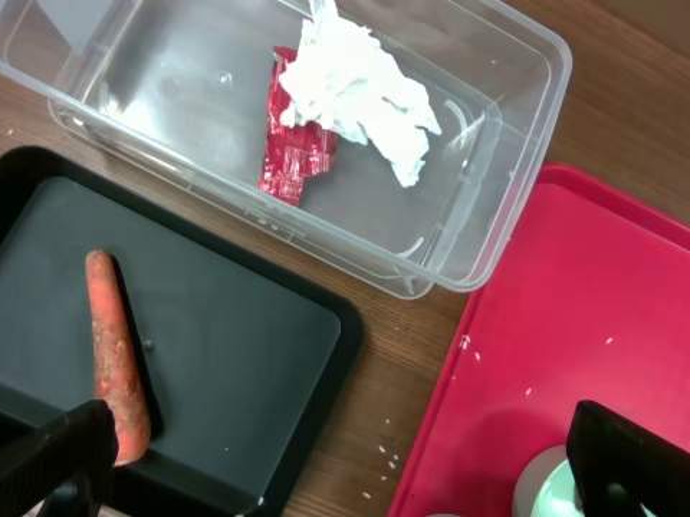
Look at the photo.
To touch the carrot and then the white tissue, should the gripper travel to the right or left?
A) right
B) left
A
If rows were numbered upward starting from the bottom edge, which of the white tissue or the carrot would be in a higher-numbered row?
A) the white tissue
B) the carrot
A
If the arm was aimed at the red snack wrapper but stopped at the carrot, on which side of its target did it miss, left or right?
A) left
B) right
A
